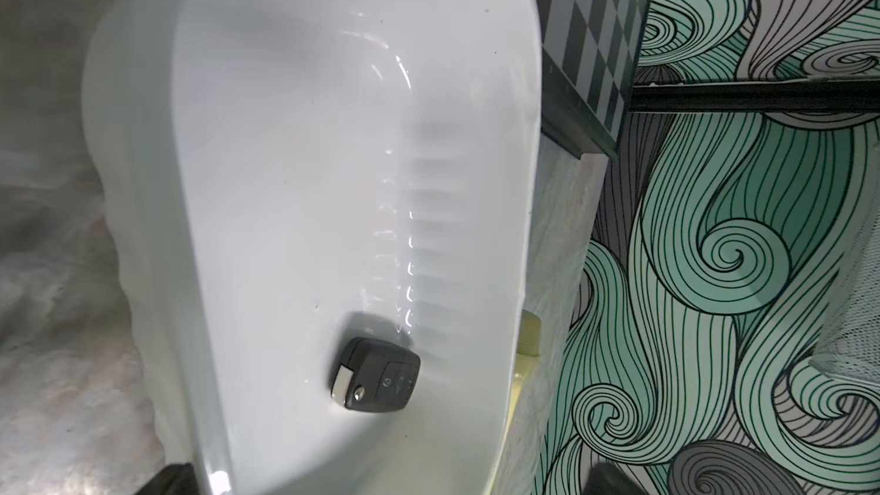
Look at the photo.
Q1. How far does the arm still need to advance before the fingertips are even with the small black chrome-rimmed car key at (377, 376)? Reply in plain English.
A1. The axial distance from the jaws to the small black chrome-rimmed car key at (377, 376) is 0.088 metres.

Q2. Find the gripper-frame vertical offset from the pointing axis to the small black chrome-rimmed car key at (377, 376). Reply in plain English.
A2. For the arm to point straight at the small black chrome-rimmed car key at (377, 376), its up/down shift in gripper coordinates is 0.051 metres down.

